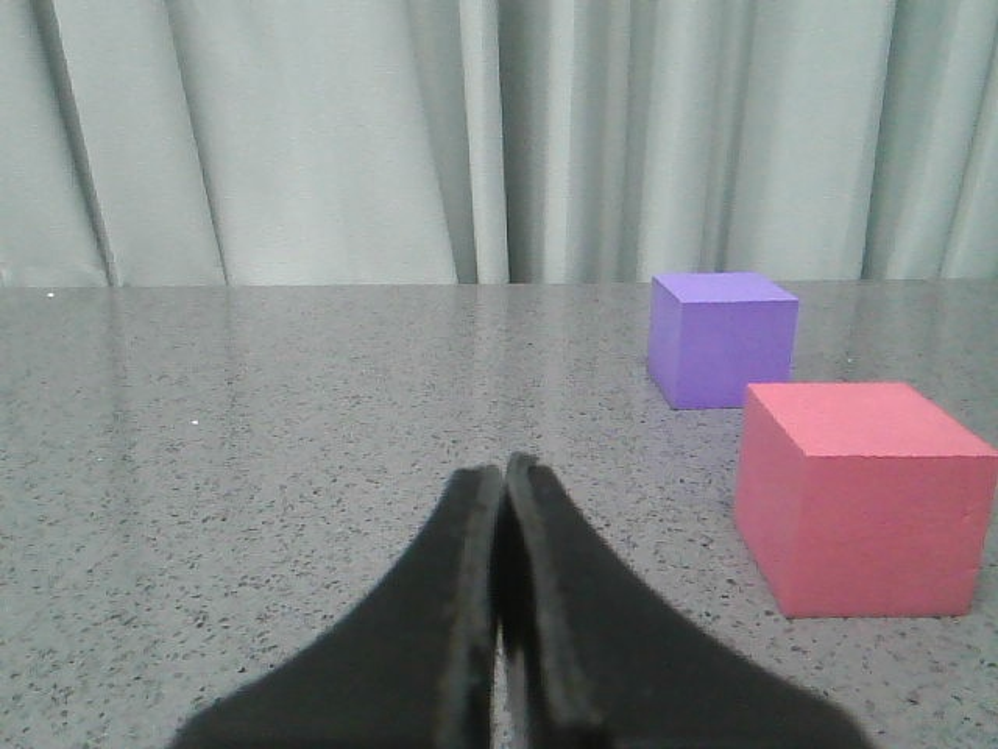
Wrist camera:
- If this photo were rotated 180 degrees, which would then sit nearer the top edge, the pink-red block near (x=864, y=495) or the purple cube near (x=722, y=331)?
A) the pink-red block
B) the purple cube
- A) the pink-red block
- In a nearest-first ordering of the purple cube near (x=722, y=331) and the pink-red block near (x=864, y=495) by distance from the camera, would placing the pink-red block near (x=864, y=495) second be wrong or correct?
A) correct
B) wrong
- B) wrong
